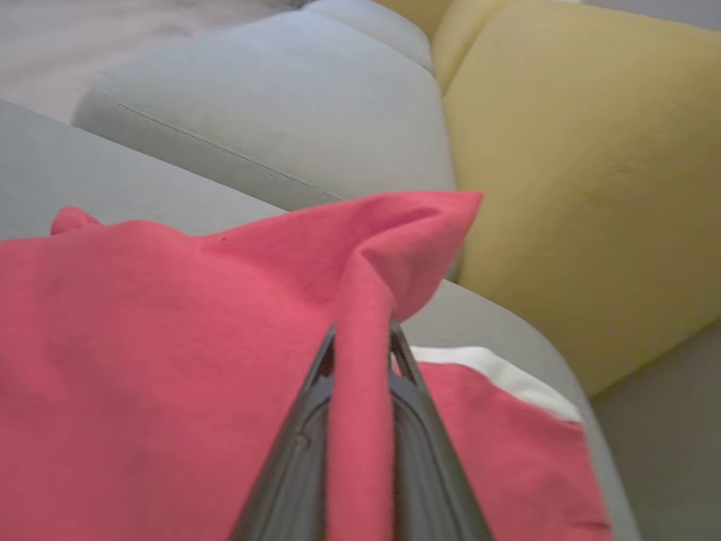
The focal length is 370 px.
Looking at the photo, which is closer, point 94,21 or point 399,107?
point 399,107

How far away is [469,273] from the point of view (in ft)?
1.727

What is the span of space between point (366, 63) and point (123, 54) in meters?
0.886

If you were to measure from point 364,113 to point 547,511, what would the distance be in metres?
0.675

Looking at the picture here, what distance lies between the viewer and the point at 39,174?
25.9cm

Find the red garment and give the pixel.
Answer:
(104, 338)

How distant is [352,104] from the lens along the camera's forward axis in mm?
718

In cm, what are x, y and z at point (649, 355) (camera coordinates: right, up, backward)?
(41.9, -12.2, -52.0)

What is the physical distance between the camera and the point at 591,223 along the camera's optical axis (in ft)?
1.380

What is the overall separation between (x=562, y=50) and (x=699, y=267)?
36.1cm

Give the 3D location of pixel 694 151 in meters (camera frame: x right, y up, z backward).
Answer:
(0.331, 0.119, -0.366)

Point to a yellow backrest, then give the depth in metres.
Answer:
[628,188], 0.393 metres

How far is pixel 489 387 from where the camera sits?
0.843ft

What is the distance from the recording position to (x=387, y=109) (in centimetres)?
80.3

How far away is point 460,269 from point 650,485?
1.262ft

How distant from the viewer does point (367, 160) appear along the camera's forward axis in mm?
575

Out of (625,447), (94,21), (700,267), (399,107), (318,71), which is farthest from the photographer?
(94,21)

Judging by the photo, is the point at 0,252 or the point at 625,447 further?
the point at 625,447

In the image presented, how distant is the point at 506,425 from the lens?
24.7 centimetres
